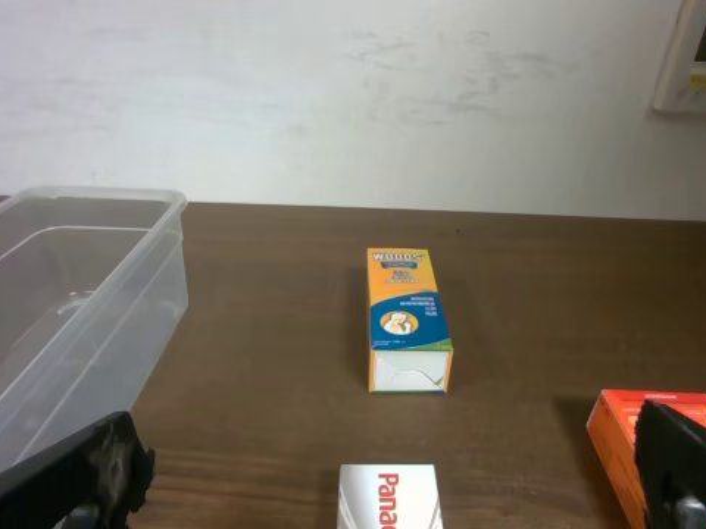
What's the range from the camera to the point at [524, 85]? 55 cm
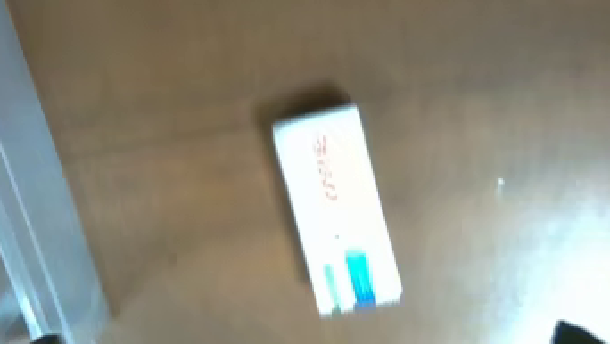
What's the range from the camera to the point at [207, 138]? 37 cm
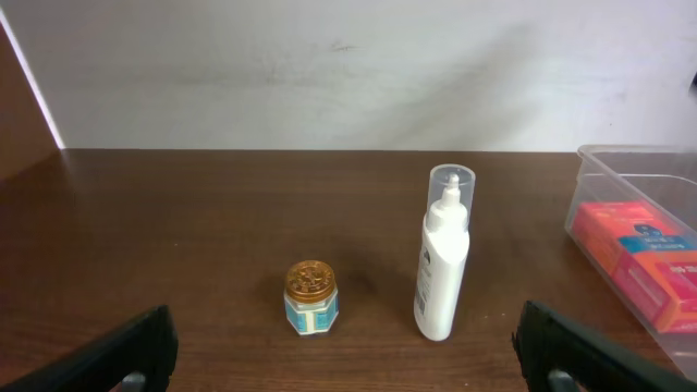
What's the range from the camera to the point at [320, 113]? 60 cm
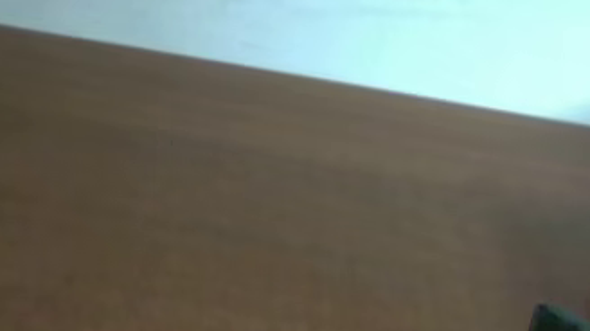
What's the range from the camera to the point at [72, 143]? 46 cm
